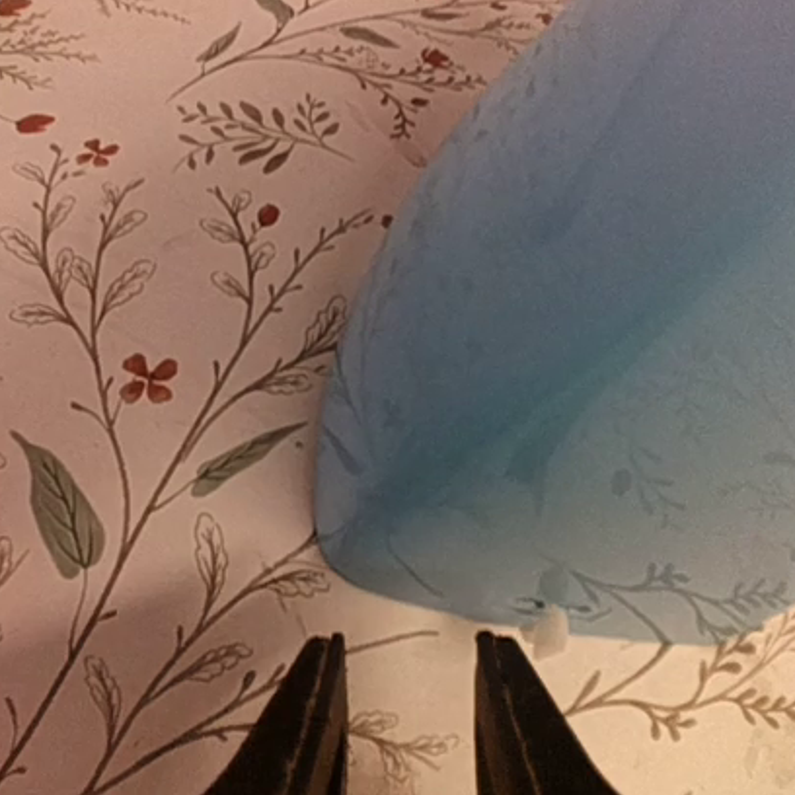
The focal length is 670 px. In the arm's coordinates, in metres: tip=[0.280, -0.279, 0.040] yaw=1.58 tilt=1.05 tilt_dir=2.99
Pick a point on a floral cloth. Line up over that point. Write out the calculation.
Floral cloth: at (92, 213)
Where the gripper would land: (367, 676)
Error right in the picture ≈ -0.080 m
Error up in the picture ≈ 0.108 m
Picture right, in the arm's axes = (cos(yaw), sin(yaw)) = (cos(1.58), sin(1.58)) = (-0.009, 1.000)
Picture up, in the arm's axes = (-sin(yaw), cos(yaw)) = (-1.000, -0.009)
Move = error right · picture right + error up · picture up = -0.080 · (-0.009, 1.000) + 0.108 · (-1.000, -0.009) = (-0.107, -0.081) m
New position = tip + move = (0.280, -0.279) + (-0.107, -0.081) = (0.173, -0.360) m
Length of the move = √((-0.107)² + (-0.081)²) = 0.134 m
Lined up before moving (within 0.02 m)? 0.134 ≥ 0.02, so no
